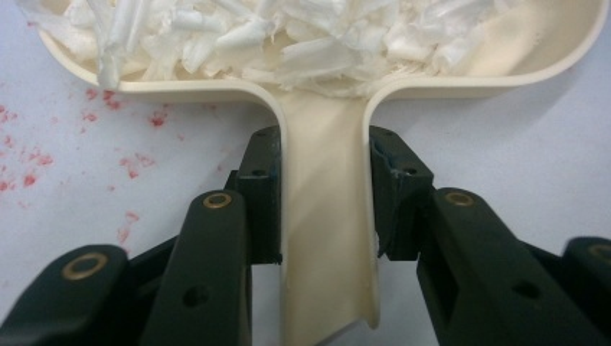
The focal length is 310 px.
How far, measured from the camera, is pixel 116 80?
9.0 cm

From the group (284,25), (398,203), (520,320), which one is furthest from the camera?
(284,25)

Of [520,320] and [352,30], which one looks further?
[352,30]

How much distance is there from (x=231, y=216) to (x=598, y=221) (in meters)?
0.125

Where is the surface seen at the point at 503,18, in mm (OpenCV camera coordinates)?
(66, -51, 103)

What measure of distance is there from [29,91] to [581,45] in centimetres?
18.7

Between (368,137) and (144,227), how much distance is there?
8.4 cm

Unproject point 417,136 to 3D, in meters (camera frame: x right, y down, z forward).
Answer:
(0.041, -0.013, 0.112)

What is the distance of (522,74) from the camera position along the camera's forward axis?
3.86 inches

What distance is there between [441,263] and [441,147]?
5.5 centimetres

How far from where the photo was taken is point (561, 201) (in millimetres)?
109

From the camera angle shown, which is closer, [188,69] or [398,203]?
[398,203]

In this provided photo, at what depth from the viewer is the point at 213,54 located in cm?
9.6

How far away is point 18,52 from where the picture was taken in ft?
0.386

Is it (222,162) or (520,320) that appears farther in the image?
(222,162)

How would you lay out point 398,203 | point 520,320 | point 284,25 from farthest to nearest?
point 284,25 > point 398,203 > point 520,320

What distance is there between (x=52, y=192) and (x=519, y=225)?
168 mm

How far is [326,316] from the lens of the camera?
0.090 m

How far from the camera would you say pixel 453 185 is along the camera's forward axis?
0.110 meters

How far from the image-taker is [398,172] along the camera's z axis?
7.4 cm

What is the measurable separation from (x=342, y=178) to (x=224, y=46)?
0.054 m

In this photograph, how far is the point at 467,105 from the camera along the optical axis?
0.112m

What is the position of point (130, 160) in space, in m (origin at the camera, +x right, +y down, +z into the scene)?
(-0.064, -0.004, 0.114)
